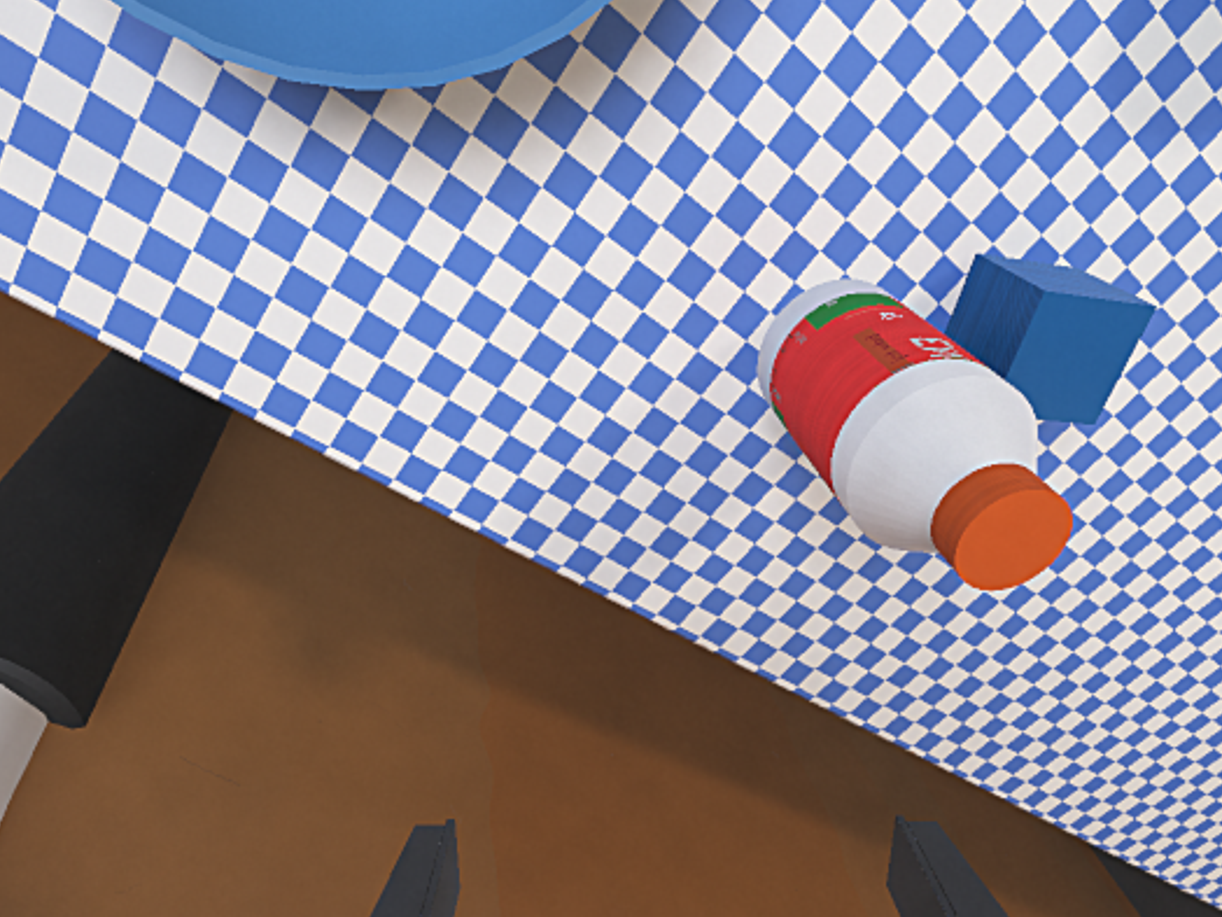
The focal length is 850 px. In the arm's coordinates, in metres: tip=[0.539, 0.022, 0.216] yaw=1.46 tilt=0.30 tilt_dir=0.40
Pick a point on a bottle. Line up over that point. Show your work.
Bottle: pixel (913, 435)
Going straight down, the gripper lands at: (543, 345)
Gap right in the picture ≈ 0.088 m
Gap up in the picture ≈ 0.006 m, after correcting for the viewing angle (in raw pixels, the point is below the landing spot)
Picture right, in the arm's axes = (cos(yaw), sin(yaw)) = (cos(1.46), sin(1.46)) = (0.111, 0.994)
Picture up, in the arm's axes = (-sin(yaw), cos(yaw)) = (-0.994, 0.111)
Move = gap right × picture right + gap up × picture up = 0.088 × (0.111, 0.994) + 0.006 × (-0.994, 0.111) = (0.004, 0.088) m
Goal = tip + move = (0.539, 0.022) + (0.004, 0.088) = (0.543, 0.110) m
Distance to move = √(0.004² + 0.088²) = 0.088 m
Lined up already (within 0.02 m)? 0.088 ≥ 0.02, so no
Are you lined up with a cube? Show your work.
Cube: pixel (1048, 332)
Going straight down, the gripper lands at: (543, 345)
Gap right in the picture ≈ 0.156 m
Gap up in the picture ≈ 0.010 m
Picture right, in the arm's axes = (cos(yaw), sin(yaw)) = (cos(1.46), sin(1.46)) = (0.111, 0.994)
Picture up, in the arm's axes = (-sin(yaw), cos(yaw)) = (-0.994, 0.111)
Move = gap right × picture right + gap up × picture up = 0.156 × (0.111, 0.994) + 0.010 × (-0.994, 0.111) = (0.007, 0.156) m
Goal = tip + move = (0.539, 0.022) + (0.007, 0.156) = (0.546, 0.178) m
Distance to move = √(0.007² + 0.156²) = 0.156 m
Lined up (within 0.02 m)? 0.156 ≥ 0.02, so no
